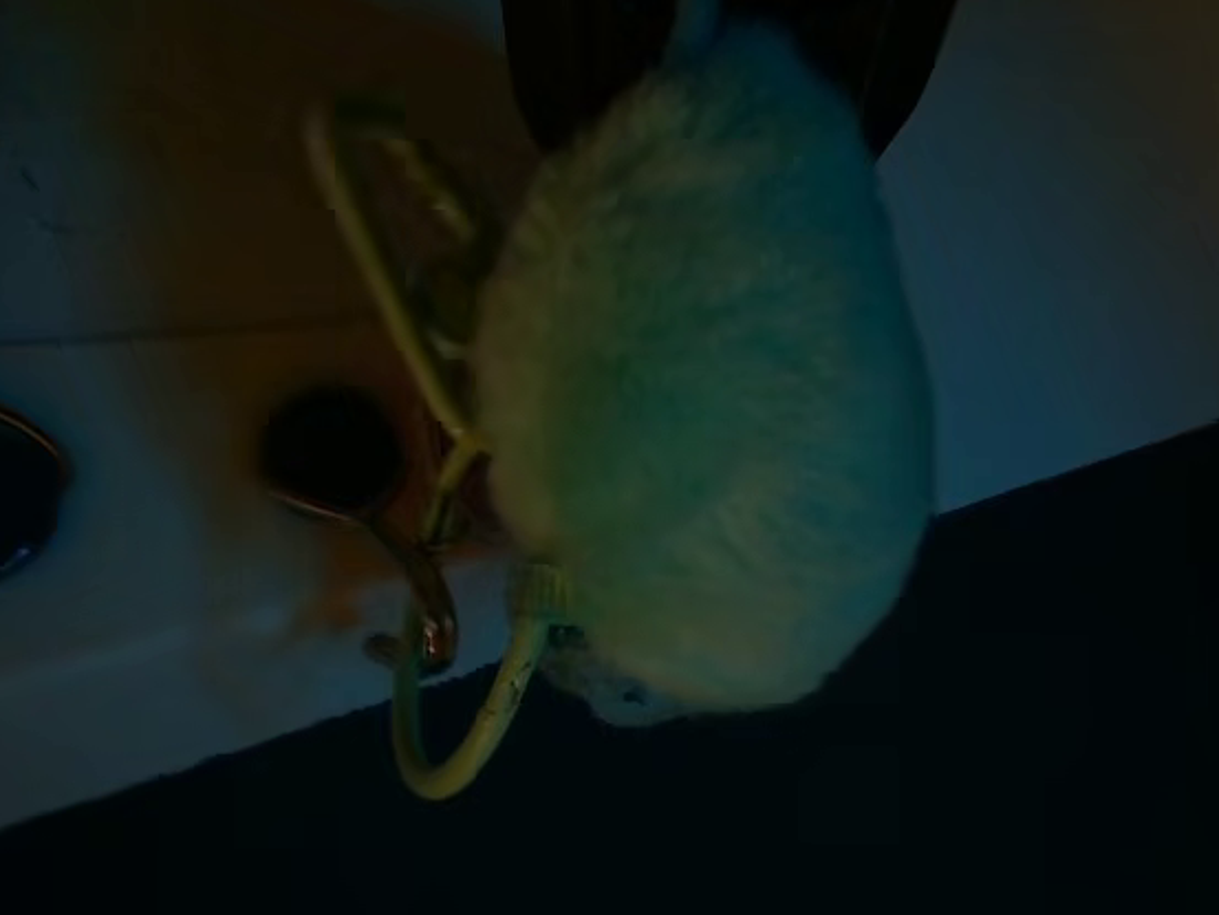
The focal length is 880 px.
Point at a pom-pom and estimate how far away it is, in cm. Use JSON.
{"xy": [708, 411], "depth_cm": 6.4}
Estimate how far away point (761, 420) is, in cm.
6.4
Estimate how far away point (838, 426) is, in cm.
6.6
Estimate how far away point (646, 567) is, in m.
0.068
